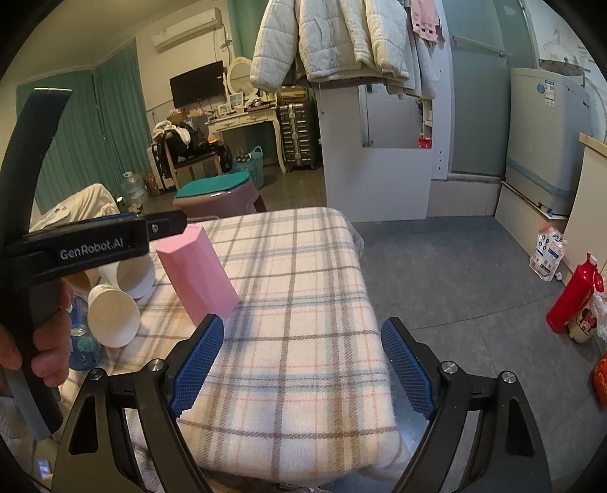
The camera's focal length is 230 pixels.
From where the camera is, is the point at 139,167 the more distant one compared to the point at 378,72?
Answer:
Yes
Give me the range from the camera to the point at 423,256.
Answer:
104.5 cm
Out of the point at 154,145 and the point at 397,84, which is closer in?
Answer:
The point at 397,84
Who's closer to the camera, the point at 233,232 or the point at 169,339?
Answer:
The point at 169,339
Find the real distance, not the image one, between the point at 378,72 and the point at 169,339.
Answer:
107.6 cm
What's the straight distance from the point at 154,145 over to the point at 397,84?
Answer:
265.6 cm
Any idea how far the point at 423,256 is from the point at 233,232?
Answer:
96.8 cm
